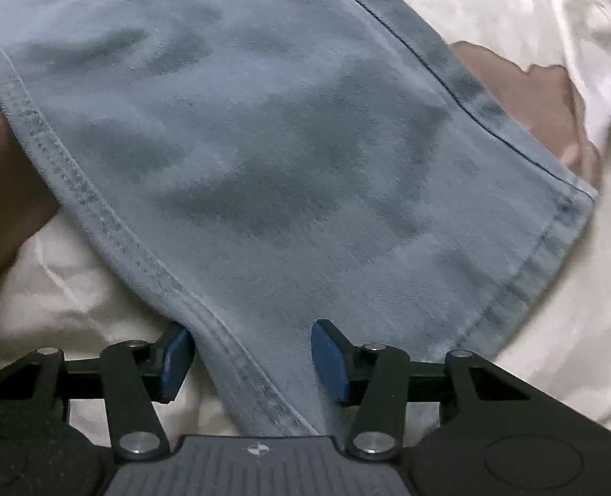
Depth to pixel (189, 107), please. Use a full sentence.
Pixel (189, 107) appears at a camera distance of 17.5 cm.
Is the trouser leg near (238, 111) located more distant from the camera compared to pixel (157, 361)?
yes
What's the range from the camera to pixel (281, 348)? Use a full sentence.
The distance between the camera and pixel (281, 348) comes out to 15.4 cm.
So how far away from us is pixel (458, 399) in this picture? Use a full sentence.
The estimated depth of pixel (458, 399) from the camera is 7.0 cm.
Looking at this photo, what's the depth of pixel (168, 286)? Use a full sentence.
The image puts pixel (168, 286) at a depth of 13.5 cm.
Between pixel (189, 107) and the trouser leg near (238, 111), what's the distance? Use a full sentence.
distance from pixel (189, 107) to the trouser leg near (238, 111) is roughly 2.4 cm
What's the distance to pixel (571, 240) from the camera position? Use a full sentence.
The depth of pixel (571, 240) is 16.7 cm.
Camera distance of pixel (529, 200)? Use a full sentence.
Along the camera's viewing axis, pixel (529, 200) is 17.6 cm out.
